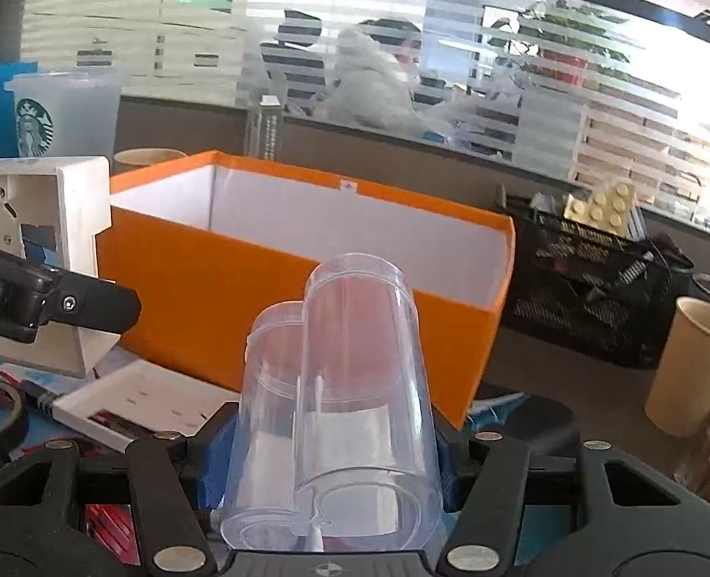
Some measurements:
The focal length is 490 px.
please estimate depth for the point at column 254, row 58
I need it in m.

0.571 m

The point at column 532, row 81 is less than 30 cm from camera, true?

no

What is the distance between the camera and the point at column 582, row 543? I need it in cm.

5.7 cm

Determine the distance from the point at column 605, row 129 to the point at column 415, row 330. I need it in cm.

44.2 cm

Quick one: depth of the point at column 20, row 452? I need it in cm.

21.3 cm

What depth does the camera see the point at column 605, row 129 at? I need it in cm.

45.4 cm

